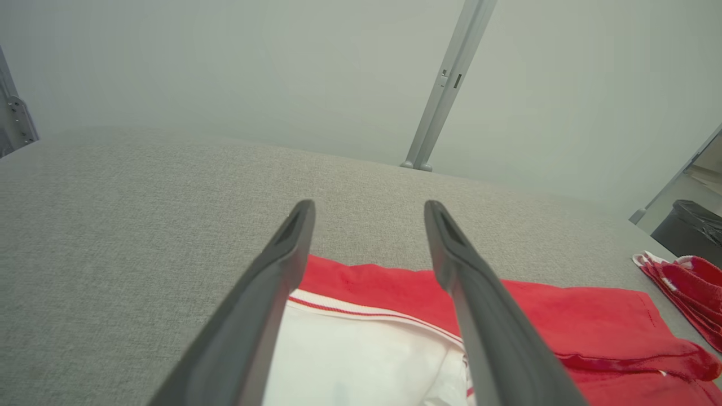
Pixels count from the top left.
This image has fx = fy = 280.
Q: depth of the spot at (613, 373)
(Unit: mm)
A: ~224 mm
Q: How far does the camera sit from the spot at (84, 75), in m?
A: ~0.577 m
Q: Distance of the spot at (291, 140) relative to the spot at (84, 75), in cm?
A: ~47.6 cm
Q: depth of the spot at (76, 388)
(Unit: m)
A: ~0.143 m
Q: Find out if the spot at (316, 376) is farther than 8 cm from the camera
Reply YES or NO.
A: YES
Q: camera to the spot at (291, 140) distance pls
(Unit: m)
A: ~0.724 m
